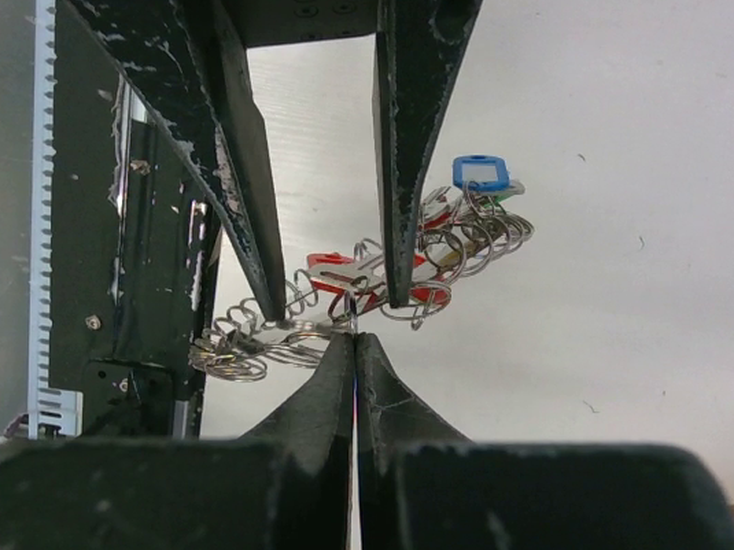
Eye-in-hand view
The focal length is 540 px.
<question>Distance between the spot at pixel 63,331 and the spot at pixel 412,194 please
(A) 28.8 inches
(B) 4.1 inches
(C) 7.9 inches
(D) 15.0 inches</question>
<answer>(D)</answer>
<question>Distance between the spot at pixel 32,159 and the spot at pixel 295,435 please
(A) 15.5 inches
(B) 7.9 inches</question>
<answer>(A)</answer>
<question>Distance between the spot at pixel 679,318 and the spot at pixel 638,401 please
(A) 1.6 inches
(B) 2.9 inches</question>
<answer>(B)</answer>
